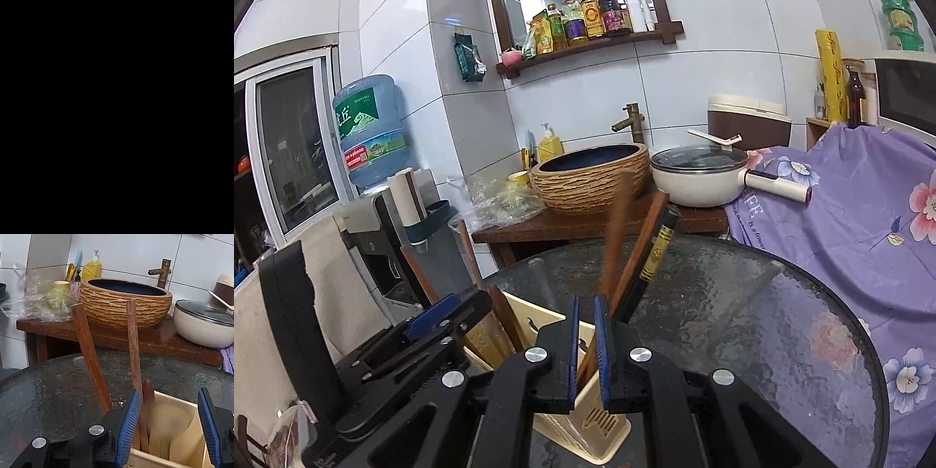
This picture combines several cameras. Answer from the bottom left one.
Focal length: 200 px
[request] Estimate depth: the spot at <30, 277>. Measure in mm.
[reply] The camera sees the spot at <30, 277> at a depth of 701 mm.
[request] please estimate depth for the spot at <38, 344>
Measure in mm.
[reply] The spot at <38, 344> has a depth from the camera of 752 mm.
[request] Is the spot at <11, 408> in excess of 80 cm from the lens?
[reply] No
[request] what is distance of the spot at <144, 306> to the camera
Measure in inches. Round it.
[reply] The spot at <144, 306> sits 26 in from the camera.
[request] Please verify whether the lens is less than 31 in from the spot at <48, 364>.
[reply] Yes
